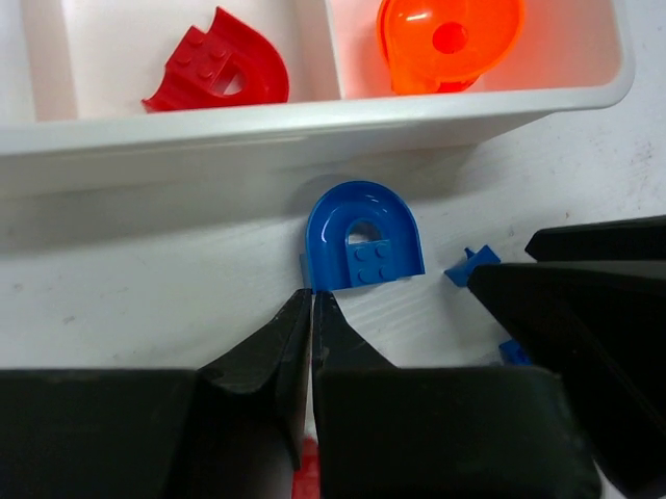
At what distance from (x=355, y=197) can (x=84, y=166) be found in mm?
89

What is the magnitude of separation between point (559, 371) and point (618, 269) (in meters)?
0.04

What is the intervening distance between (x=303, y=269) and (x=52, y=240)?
0.09 metres

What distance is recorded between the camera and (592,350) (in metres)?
0.12

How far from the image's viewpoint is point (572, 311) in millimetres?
120

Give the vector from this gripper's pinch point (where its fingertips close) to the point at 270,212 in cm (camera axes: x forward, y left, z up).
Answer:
(1.2, 2.0, 3.3)

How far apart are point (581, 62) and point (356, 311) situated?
0.12 m

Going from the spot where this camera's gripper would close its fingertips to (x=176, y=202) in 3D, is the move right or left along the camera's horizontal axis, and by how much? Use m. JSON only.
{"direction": "left", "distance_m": 0.054}

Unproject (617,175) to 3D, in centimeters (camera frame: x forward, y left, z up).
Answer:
(20.2, -14.1, 4.0)

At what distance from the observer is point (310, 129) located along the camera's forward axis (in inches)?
4.07

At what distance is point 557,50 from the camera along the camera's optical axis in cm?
14.4

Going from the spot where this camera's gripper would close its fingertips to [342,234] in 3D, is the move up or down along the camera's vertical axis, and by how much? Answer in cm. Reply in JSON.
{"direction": "up", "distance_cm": 2.4}

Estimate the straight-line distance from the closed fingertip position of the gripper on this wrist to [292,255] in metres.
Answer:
0.02

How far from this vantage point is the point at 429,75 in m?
0.15

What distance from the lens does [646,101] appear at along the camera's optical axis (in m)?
0.21

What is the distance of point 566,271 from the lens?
11.8 centimetres

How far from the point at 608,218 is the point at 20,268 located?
25.2 centimetres

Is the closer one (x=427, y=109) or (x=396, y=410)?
(x=396, y=410)

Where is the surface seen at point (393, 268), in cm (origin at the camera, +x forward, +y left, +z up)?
(15.1, -2.2, -0.5)

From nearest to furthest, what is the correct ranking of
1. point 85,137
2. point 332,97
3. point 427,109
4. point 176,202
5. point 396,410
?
point 396,410, point 85,137, point 427,109, point 332,97, point 176,202

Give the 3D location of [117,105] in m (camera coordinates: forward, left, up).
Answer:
(0.147, 0.079, 0.055)

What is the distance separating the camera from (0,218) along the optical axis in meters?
0.14

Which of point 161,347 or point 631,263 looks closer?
point 631,263

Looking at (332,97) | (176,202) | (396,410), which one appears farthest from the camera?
(176,202)

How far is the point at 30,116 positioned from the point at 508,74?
6.63 inches

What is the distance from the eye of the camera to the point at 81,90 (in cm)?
14.4

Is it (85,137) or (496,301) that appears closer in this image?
(85,137)
